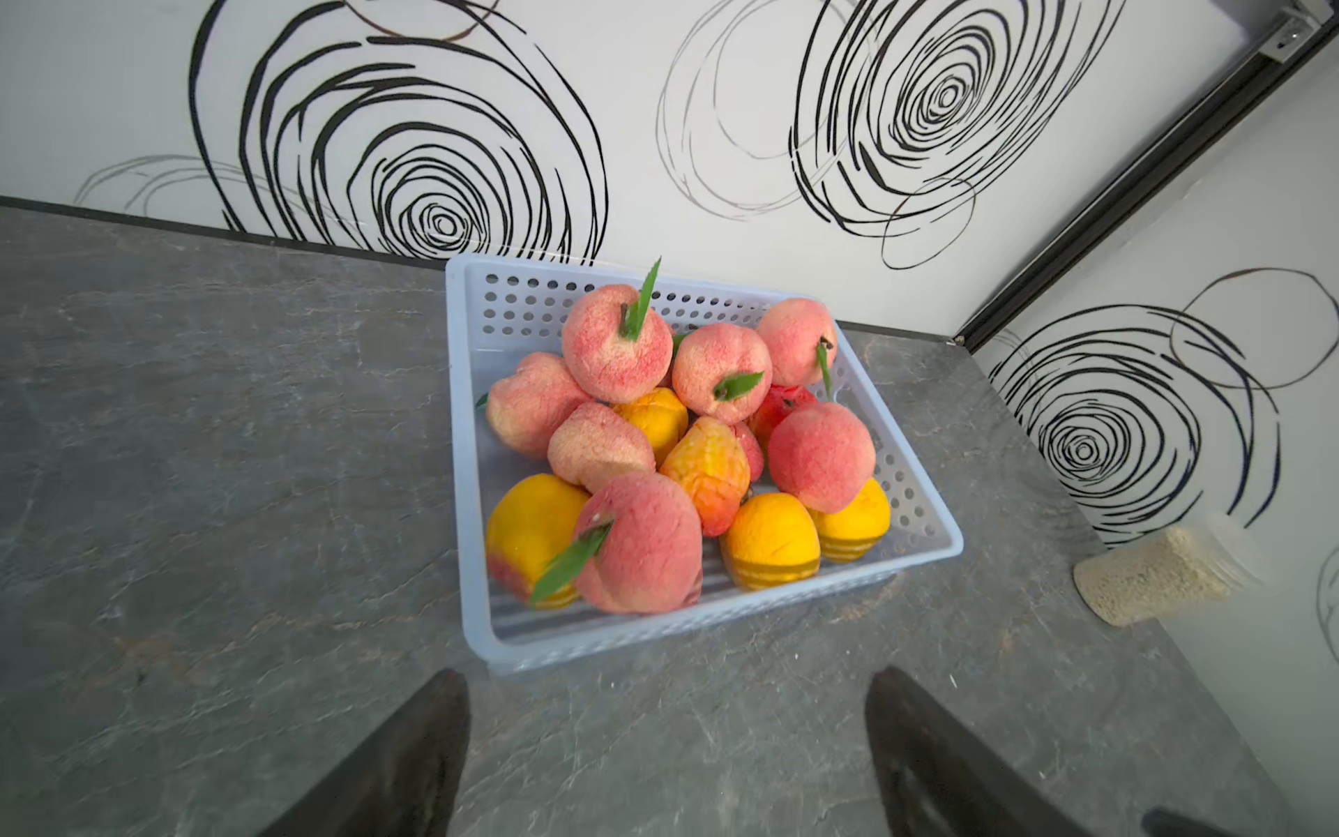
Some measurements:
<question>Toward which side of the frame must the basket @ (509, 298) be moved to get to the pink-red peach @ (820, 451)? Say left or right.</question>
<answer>right</answer>
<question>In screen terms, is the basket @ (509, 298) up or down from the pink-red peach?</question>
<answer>up</answer>
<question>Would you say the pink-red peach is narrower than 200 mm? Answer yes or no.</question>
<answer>yes</answer>
